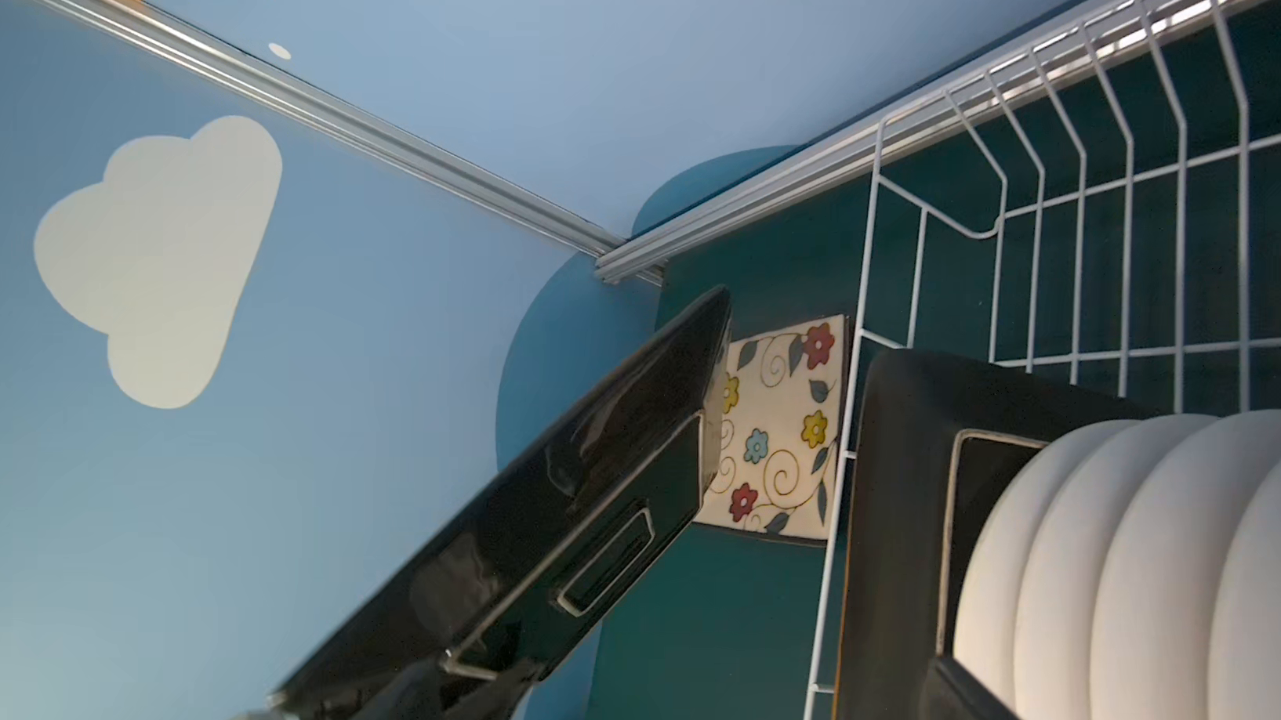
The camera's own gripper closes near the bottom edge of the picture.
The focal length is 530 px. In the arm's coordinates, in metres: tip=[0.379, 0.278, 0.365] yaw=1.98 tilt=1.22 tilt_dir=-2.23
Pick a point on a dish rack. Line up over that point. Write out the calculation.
Dish rack: at (1153, 182)
Spot straight below the gripper: (1051, 684)
Gap right in the picture ≈ 0.087 m
Gap up in the picture ≈ 0.266 m
Picture right, in the arm's axes = (cos(yaw), sin(yaw)) = (cos(1.98), sin(1.98)) = (-0.398, 0.917)
Picture up, in the arm's axes = (-sin(yaw), cos(yaw)) = (-0.917, -0.398)
Move = gap right × picture right + gap up × picture up = 0.087 × (-0.398, 0.917) + 0.266 × (-0.917, -0.398) = (-0.279, -0.026) m
Target = tip + move = (0.379, 0.278) + (-0.279, -0.026) = (0.100, 0.252) m
Length of the move = √((-0.279)² + (-0.026)²) = 0.280 m
Lined up to begin with (within 0.02 m)? 0.280 ≥ 0.02, so no
